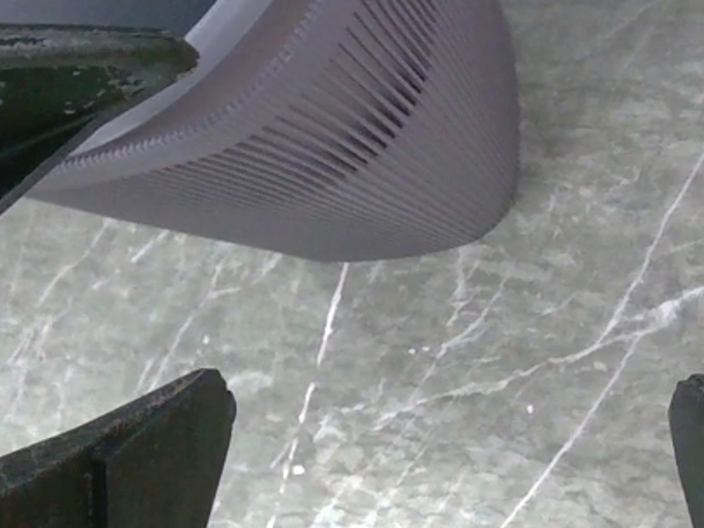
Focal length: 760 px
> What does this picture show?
A greyish-purple container with ribbed, slotted sides is above a grey-green marble-patterned surface with white veins, with dark gripper parts at the edges of the view.
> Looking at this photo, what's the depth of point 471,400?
Approximately 19.8 inches.
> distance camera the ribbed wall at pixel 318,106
Approximately 11.3 inches.
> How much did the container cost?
I can't tell what the container cost from a photo.
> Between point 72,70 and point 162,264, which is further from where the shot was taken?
It's point 162,264.
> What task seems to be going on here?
The gripper seems to be near or handling a ribbed container, but the exact task isn't clear.
